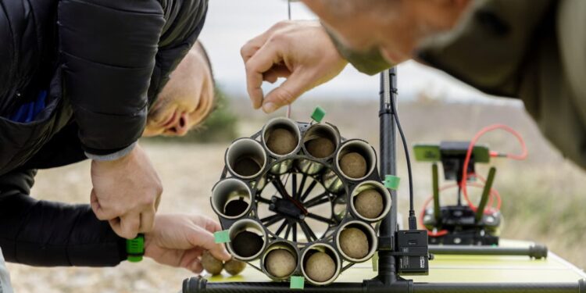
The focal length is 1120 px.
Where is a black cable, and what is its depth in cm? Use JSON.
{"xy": [411, 179], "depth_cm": 154.6}
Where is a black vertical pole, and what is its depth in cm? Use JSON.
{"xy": [387, 170], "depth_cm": 154.4}
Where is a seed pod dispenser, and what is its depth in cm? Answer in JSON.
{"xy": [301, 200], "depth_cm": 158.1}
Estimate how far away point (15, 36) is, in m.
1.466
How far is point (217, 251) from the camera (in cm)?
169.0
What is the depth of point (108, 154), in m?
1.591
